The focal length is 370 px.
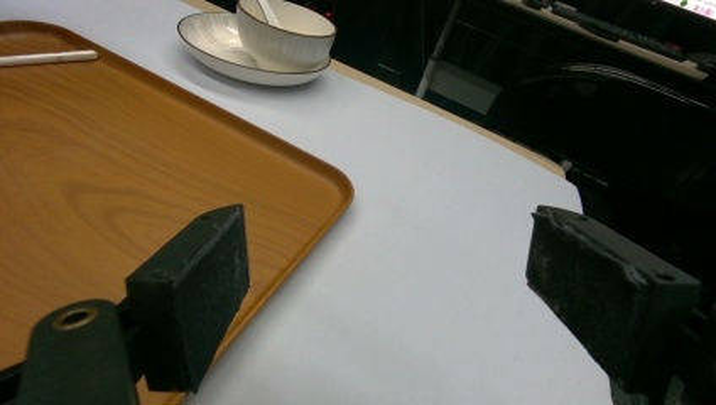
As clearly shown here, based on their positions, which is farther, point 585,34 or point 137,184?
point 585,34

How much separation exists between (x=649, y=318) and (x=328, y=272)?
19.2cm

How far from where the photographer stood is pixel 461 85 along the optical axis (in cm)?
163.9

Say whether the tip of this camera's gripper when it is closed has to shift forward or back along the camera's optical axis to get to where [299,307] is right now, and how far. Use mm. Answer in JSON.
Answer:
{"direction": "forward", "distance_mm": 101}

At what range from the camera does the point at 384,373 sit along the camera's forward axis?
0.197m

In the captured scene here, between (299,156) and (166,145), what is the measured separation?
0.347 ft

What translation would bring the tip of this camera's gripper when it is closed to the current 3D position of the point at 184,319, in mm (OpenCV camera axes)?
(-40, 13, -46)

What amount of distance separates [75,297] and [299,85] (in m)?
0.341

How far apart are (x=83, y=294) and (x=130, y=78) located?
9.82 inches

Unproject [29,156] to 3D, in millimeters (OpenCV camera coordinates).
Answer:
(-218, -32, 242)

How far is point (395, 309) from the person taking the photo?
23.2cm

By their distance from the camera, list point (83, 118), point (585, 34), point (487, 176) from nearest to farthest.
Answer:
point (83, 118) → point (487, 176) → point (585, 34)

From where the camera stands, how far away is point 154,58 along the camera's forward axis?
40.5cm

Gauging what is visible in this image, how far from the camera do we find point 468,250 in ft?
0.980

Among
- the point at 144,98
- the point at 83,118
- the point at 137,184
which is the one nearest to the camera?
the point at 137,184

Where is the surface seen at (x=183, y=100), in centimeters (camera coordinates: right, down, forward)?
(-16.2, -9.7, 34.1)

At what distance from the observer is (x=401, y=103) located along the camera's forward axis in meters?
0.499

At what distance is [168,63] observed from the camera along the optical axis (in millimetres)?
404

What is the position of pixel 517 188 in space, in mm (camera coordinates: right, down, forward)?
(178, -17, 404)

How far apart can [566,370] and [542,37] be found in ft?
5.193

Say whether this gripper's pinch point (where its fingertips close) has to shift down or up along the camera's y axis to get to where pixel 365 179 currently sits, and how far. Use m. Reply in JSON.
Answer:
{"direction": "up", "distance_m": 0.030}

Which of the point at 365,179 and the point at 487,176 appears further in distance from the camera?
the point at 487,176

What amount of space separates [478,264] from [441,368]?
10.4 centimetres

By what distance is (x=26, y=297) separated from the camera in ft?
0.569

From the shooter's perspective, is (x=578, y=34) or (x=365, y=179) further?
(x=578, y=34)

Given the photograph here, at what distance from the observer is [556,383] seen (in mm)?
223

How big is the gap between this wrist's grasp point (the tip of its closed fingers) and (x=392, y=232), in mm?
178
